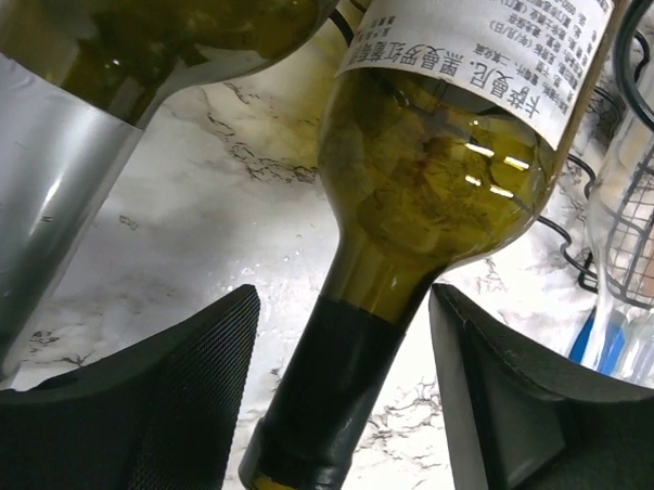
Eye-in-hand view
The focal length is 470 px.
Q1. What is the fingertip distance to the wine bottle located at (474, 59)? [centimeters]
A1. Around 7.9 cm.

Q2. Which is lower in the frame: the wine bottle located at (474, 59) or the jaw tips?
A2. The jaw tips.

